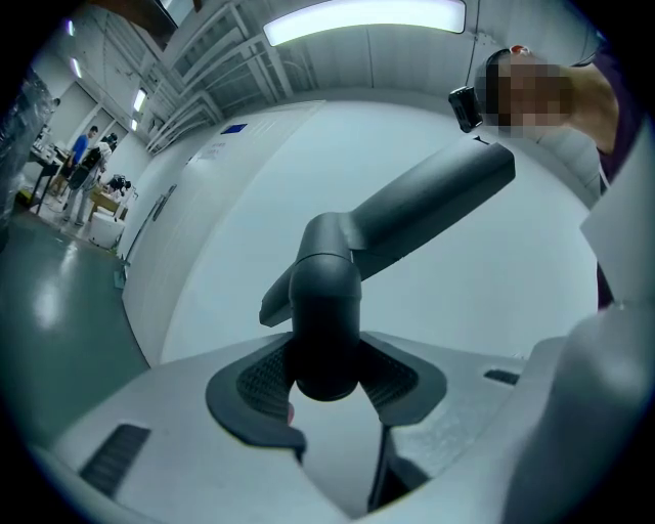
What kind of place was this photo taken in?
A large indoor workspace, like a warehouse.
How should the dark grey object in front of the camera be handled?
Grip it firmly and move it slowly.
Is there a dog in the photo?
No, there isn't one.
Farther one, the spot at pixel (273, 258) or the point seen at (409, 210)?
spot at pixel (273, 258)
